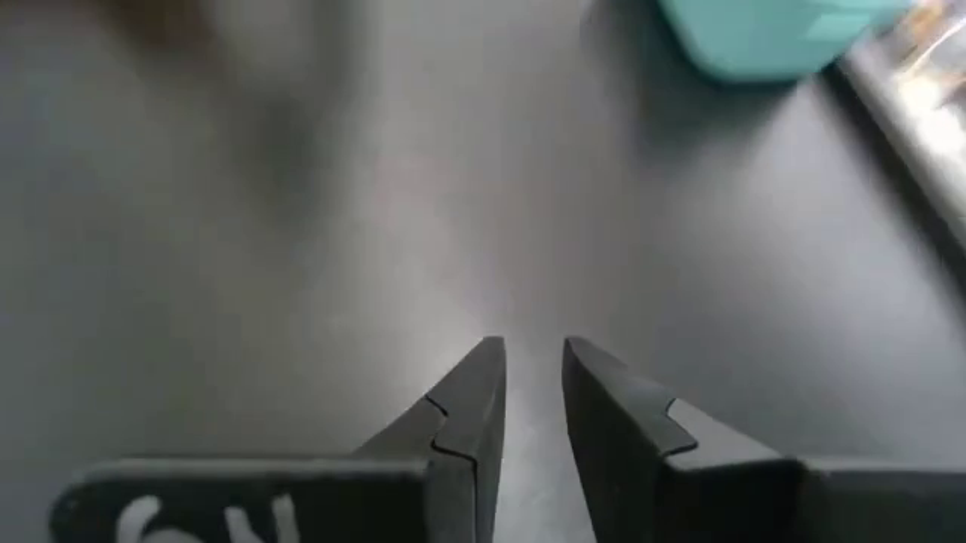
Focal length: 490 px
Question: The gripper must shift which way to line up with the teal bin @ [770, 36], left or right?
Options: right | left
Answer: right

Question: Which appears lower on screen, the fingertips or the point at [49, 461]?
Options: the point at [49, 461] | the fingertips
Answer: the point at [49, 461]

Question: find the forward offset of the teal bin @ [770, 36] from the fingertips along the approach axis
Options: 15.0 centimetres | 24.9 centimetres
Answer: 24.9 centimetres

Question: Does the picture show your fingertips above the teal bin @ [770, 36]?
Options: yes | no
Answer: no

